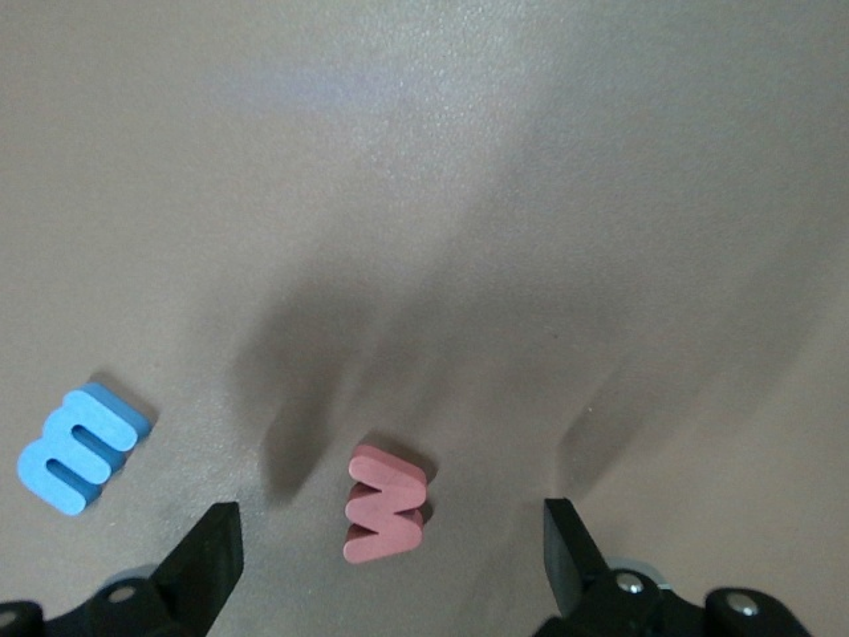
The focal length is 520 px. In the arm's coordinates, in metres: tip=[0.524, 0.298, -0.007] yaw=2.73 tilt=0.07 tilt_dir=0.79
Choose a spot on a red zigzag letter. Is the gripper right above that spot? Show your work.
Red zigzag letter: at (385, 503)
Where the gripper would land: (393, 507)
Gap right in the picture ≈ -0.001 m
Gap up in the picture ≈ 0.006 m
Picture right, in the arm's axes = (cos(yaw), sin(yaw)) = (cos(2.73), sin(2.73)) = (-0.916, 0.400)
Picture up, in the arm's axes = (-sin(yaw), cos(yaw)) = (-0.400, -0.916)
Move = gap right · picture right + gap up · picture up = -0.001 · (-0.916, 0.400) + 0.006 · (-0.400, -0.916) = (-0.001, -0.006) m
Goal = tip + move = (0.524, 0.298) + (-0.001, -0.006) = (0.523, 0.292) m
Distance to move = √((-0.001)² + (-0.006)²) = 0.006 m
Lined up (within 0.02 m)? 0.006 < 0.02, so yes
